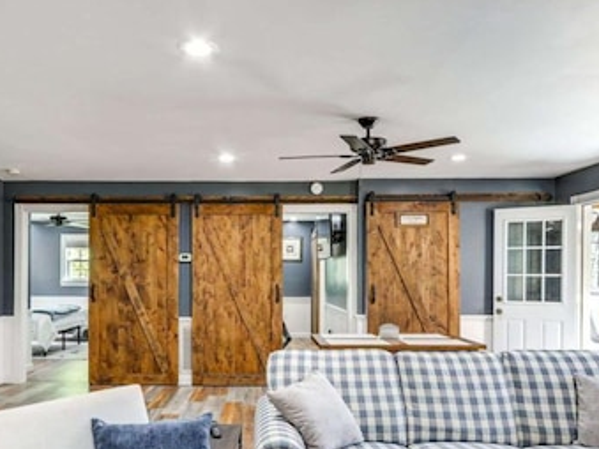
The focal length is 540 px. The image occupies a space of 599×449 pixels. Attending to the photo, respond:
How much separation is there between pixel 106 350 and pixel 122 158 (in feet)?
7.69

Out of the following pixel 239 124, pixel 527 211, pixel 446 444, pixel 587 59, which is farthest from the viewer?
pixel 527 211

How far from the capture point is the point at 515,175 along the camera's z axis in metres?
6.20

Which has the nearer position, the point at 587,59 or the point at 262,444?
the point at 262,444

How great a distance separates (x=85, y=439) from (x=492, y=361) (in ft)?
6.79

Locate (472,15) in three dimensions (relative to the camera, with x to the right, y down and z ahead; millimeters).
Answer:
(751, -897, 2482)

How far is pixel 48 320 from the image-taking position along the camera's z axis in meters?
8.23

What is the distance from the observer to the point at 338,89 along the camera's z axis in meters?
3.37

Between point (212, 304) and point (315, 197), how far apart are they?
1.72 m

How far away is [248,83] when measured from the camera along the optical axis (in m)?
3.25

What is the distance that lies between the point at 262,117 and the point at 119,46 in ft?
4.37

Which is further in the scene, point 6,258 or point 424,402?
point 6,258

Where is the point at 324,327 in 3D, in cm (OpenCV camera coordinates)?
(39, 167, 848)

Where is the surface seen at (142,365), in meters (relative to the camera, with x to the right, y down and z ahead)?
(-1.84, 1.65, 6.09)

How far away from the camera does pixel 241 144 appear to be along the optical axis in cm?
465

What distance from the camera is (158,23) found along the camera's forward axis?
2.51 metres

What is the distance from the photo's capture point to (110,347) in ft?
19.9

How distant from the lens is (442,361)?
2813 mm

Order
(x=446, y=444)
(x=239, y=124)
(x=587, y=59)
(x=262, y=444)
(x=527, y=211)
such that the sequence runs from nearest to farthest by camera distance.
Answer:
(x=262, y=444) < (x=446, y=444) < (x=587, y=59) < (x=239, y=124) < (x=527, y=211)

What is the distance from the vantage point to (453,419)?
261 centimetres

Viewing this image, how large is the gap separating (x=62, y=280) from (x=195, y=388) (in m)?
5.78

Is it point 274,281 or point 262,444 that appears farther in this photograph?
point 274,281

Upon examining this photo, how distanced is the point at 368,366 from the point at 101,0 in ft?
6.89
